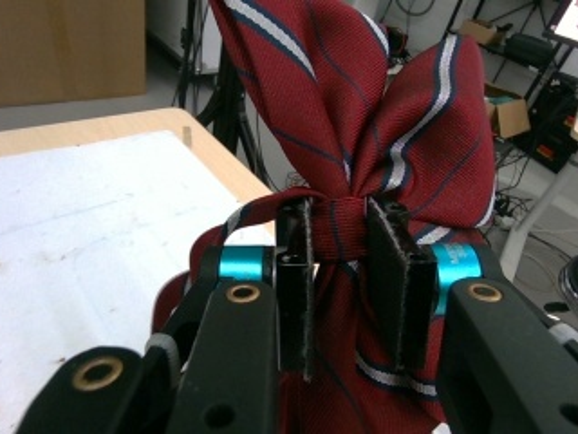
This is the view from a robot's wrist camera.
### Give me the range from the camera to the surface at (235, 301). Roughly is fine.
7 cm

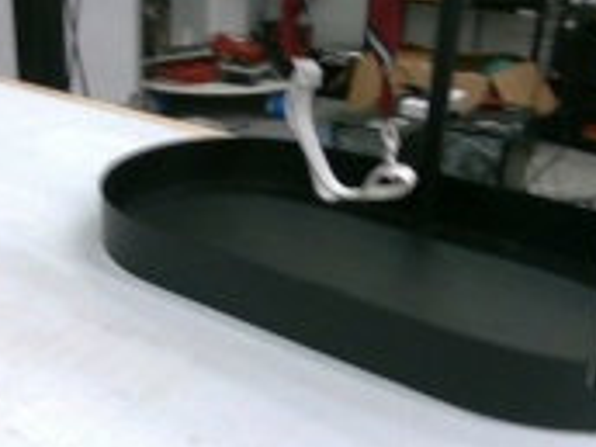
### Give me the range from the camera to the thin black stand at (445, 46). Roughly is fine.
38 cm

